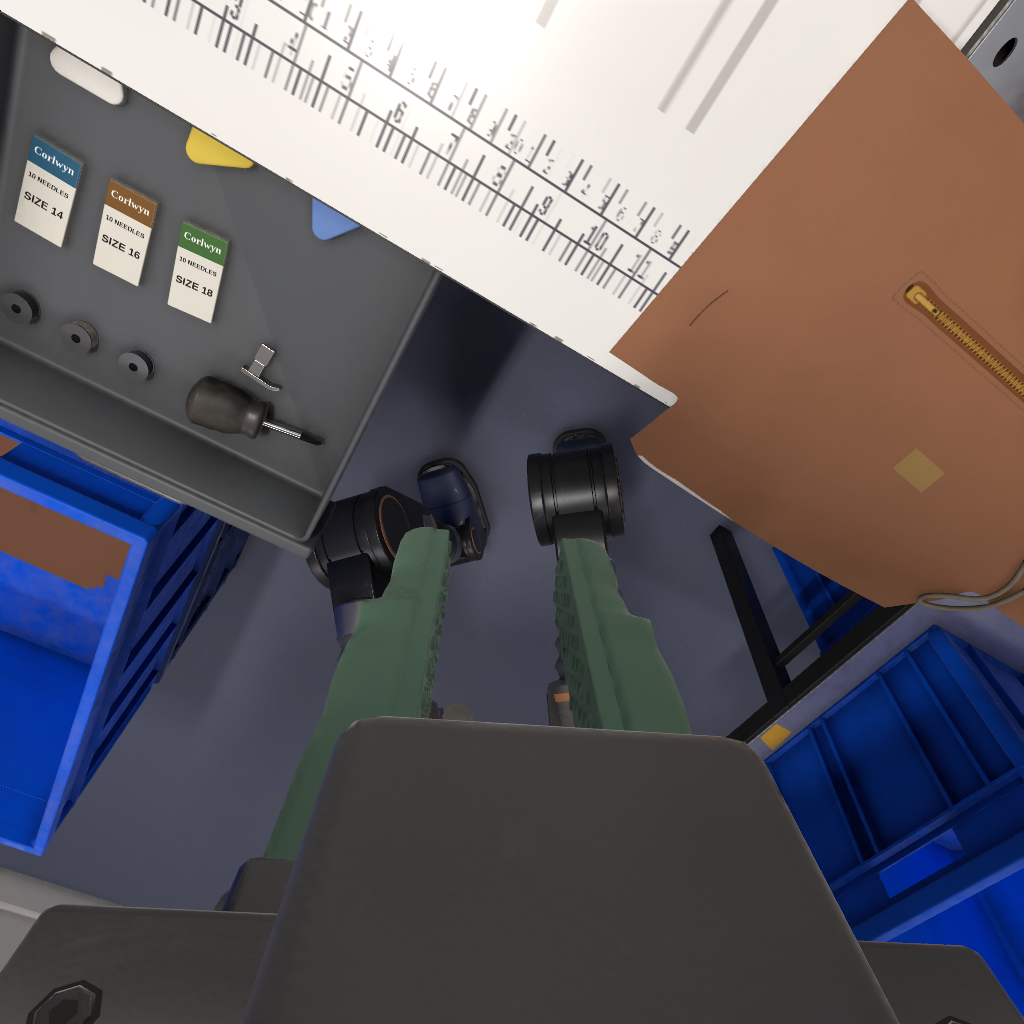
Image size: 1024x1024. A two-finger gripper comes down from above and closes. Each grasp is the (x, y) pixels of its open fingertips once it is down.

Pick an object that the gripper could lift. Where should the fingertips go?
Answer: [[232, 440], [254, 370]]

